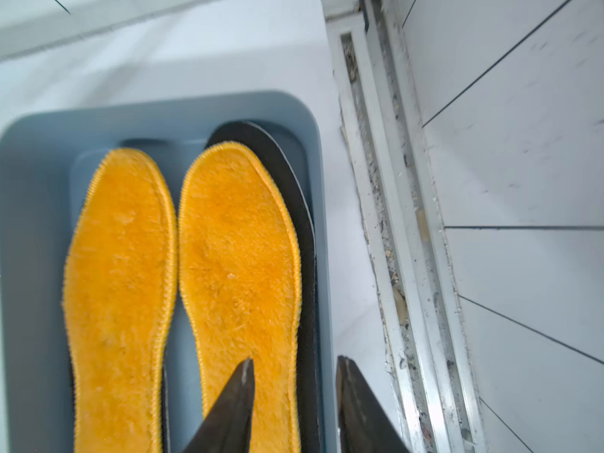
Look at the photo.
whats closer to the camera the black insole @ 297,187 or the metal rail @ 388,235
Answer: the black insole
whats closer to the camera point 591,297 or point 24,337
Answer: point 591,297
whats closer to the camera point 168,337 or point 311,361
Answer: point 311,361
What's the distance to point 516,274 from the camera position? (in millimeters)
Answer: 162 millimetres
